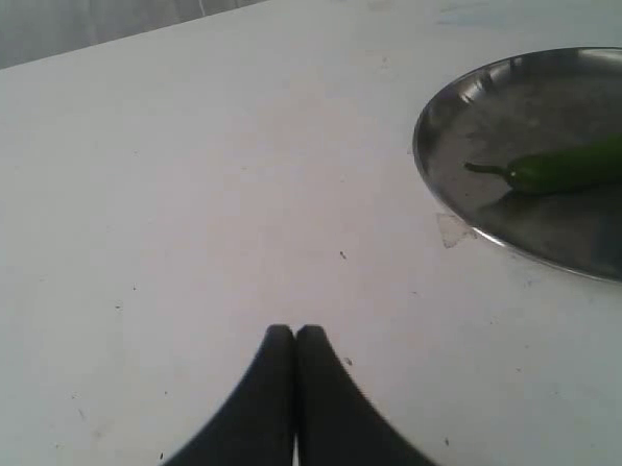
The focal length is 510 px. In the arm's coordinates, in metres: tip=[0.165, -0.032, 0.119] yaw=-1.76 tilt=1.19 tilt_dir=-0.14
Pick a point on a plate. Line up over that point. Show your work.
Plate: pixel (541, 228)
Where the gripper would land: below the picture
Offset right in the picture ≈ 0.131 m
Offset up in the picture ≈ 0.152 m
Picture right, in the arm's axes = (cos(yaw), sin(yaw)) = (cos(-1.76), sin(-1.76)) = (-0.188, -0.982)
Picture up, in the arm's axes = (-sin(yaw), cos(yaw)) = (0.982, -0.188)
Move = offset right · picture right + offset up · picture up = 0.131 · (-0.188, -0.982) + 0.152 · (0.982, -0.188) = (0.125, -0.157) m
New position = tip + move = (0.165, -0.032) + (0.125, -0.157) = (0.290, -0.189) m
Distance to move = √(0.125² + (-0.157)²) = 0.201 m
Lined up before the move (within 0.02 m)? 0.201 ≥ 0.02, so no
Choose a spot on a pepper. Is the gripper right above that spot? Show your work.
Pepper: pixel (571, 165)
Where the gripper would land: below the picture
Offset right in the picture ≈ 0.154 m
Offset up in the picture ≈ 0.183 m
Picture right, in the arm's axes = (cos(yaw), sin(yaw)) = (cos(-1.76), sin(-1.76)) = (-0.188, -0.982)
Picture up, in the arm's axes = (-sin(yaw), cos(yaw)) = (0.982, -0.188)
Move = offset right · picture right + offset up · picture up = 0.154 · (-0.188, -0.982) + 0.183 · (0.982, -0.188) = (0.151, -0.186) m
New position = tip + move = (0.165, -0.032) + (0.151, -0.186) = (0.316, -0.218) m
Distance to move = √(0.151² + (-0.186)²) = 0.240 m
Lined up (within 0.02 m)? 0.240 ≥ 0.02, so no
